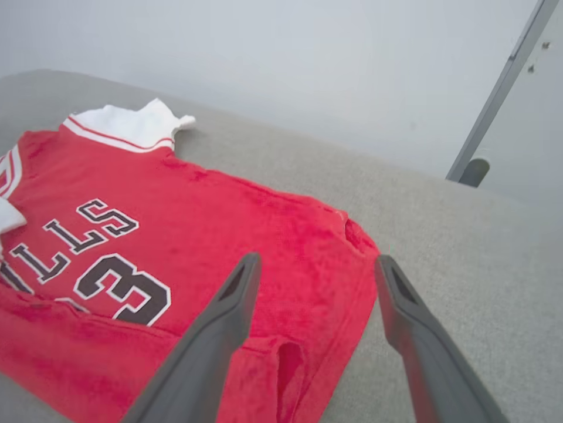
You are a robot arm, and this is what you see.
Prompt: Depth of the surface at 295,213 from the viewer? In m, please. Digits only.
Response: 0.288

Prompt: Depth of the surface at 535,402 from the viewer? In m, please. Digits only.
Response: 0.189

Prompt: Depth of the surface at 149,117 from the viewer? In m, please. Digits only.
Response: 0.412

Prompt: Depth of the surface at 420,54 from the viewer? In m, please. Digits only.
Response: 0.447

Prompt: Depth of the surface at 316,97 from the viewer? In m, please. Digits only.
Response: 0.575

Prompt: Depth of the surface at 103,329 from the viewer? In m, please. Digits only.
Response: 0.226

Prompt: What depth does the camera see the surface at 0,135 at? In m, please. Digits only.
Response: 0.415

Prompt: If I drew a straight line from the surface at 0,135 to the surface at 420,54, how long would it be? In m, please. Digits only.
Response: 0.631

